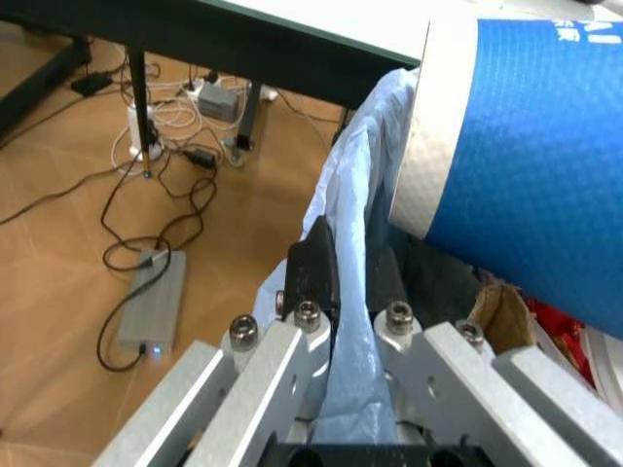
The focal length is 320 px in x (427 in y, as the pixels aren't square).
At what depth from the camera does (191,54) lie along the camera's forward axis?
0.253 meters

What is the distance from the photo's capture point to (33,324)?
812 mm

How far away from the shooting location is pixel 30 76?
4.223 feet

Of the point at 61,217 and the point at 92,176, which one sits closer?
the point at 61,217

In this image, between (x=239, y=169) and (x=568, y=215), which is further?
(x=239, y=169)

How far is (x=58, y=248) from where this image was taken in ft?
3.131

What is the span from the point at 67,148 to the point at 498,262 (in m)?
1.514

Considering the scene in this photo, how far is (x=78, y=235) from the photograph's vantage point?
3.267 feet

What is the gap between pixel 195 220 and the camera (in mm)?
1143

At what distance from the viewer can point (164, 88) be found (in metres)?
1.604

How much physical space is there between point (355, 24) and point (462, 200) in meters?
0.162

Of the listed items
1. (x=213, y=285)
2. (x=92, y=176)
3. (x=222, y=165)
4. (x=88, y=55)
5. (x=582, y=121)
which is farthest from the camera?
(x=88, y=55)

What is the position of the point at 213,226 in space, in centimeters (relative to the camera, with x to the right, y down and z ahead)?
(-34.7, -1.7, 114.7)

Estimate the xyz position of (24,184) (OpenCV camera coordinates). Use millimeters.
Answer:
(-969, -122, 1067)

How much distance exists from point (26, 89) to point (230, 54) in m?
1.501

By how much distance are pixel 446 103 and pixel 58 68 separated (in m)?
1.820

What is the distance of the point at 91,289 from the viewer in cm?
90.2

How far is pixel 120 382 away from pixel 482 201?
90.8 centimetres

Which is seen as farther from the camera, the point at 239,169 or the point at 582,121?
the point at 239,169

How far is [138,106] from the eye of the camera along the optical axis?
1.035 m

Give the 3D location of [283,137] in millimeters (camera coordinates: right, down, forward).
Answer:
(-127, -359, 1590)

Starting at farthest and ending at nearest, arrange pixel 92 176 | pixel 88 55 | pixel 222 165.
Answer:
pixel 88 55, pixel 222 165, pixel 92 176

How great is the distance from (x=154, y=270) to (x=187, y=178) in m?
0.410
